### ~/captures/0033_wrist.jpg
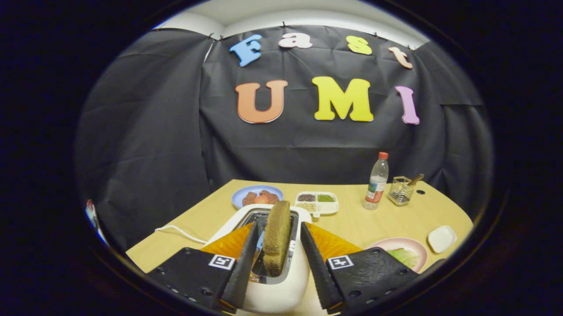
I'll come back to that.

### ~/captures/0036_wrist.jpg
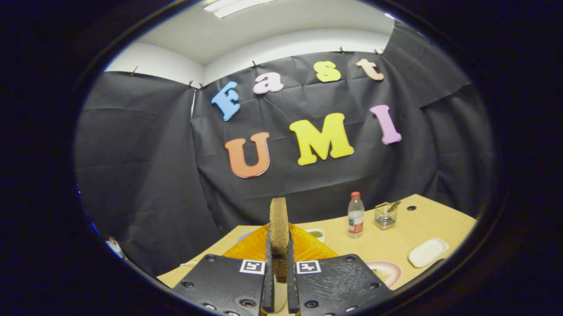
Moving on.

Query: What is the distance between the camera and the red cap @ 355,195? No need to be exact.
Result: 45 centimetres
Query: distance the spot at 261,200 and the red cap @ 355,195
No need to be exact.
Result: 59 centimetres
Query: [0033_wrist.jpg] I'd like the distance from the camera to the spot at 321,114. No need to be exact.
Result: 73 centimetres
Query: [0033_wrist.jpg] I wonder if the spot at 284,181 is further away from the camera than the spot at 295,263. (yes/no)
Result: yes
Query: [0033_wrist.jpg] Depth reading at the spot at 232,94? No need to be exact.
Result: 73 centimetres
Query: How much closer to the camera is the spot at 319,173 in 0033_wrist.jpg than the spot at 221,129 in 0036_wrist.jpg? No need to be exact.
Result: 14 centimetres
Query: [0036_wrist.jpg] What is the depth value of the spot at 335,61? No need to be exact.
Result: 83 centimetres
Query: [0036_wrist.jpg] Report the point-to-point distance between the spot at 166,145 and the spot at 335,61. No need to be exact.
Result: 144 centimetres
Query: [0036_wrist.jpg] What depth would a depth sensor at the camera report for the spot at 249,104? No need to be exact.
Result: 92 centimetres
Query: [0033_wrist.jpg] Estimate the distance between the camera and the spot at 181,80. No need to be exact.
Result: 52 centimetres
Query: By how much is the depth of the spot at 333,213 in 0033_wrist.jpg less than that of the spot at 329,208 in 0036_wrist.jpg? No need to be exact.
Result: 38 centimetres
